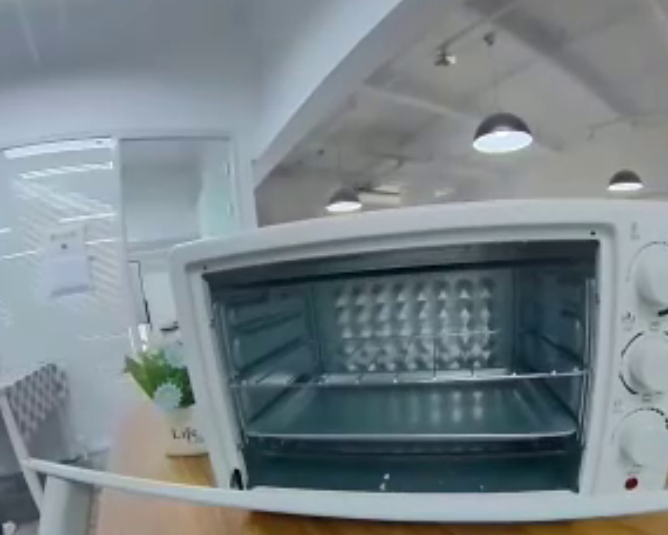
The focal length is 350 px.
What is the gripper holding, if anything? Nothing; no gripper is visible.
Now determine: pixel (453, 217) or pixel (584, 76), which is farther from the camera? pixel (584, 76)
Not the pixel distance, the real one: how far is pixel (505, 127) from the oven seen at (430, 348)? 2.90 m
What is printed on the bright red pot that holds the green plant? The pot is white, not red; it reads "Life".
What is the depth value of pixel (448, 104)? 4.58 m
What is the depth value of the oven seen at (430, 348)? 0.48 m
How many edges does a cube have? 12
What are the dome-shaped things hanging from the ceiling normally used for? Lighting the room
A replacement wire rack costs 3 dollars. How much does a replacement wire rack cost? 3 dollars
